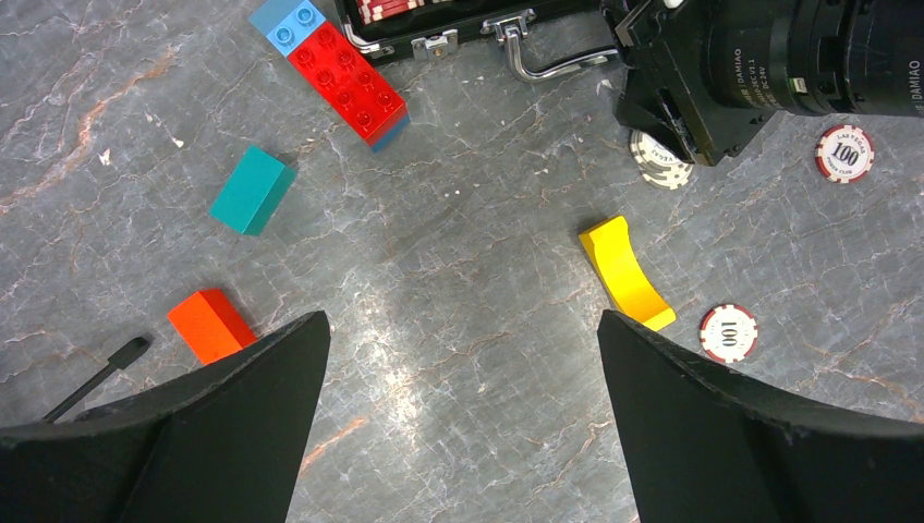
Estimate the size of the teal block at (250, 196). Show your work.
Real span ~ 5.0 cm
Opposite edges: (231, 228), (274, 159)
Span in the image = sqrt((274 - 231)**2 + (228 - 159)**2) = 81 px
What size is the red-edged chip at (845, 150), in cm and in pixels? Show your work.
Real span ~ 4.0 cm
Opposite edges: (845, 125), (845, 183)
Span in the image = 183 - 125 = 58 px
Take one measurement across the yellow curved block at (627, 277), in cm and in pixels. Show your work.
Real span ~ 2.6 cm
Opposite edges: (607, 288), (642, 270)
Span in the image = sqrt((642 - 607)**2 + (288 - 270)**2) = 39 px
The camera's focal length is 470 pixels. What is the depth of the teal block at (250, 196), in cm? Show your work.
Depth = focal length * real span / span in the image = 470 * 5.0 / 81 = 29.0 cm
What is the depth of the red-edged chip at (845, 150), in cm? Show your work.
Depth = focal length * real span / span in the image = 470 * 4.0 / 58 = 32.4 cm
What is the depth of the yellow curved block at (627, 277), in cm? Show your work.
Depth = focal length * real span / span in the image = 470 * 2.6 / 39 = 31.3 cm
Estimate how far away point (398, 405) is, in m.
0.316
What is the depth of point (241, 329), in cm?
30.0
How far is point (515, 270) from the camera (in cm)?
31.7
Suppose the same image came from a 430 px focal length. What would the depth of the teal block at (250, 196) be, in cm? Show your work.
Depth = focal length * real span / span in the image = 430 * 5.0 / 81 = 26.5 cm
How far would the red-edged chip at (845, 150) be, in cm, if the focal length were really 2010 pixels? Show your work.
Depth = focal length * real span / span in the image = 2010 * 4.0 / 58 = 138.6 cm
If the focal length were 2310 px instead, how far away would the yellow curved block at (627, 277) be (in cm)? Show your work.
Depth = focal length * real span / span in the image = 2310 * 2.6 / 39 = 154.0 cm
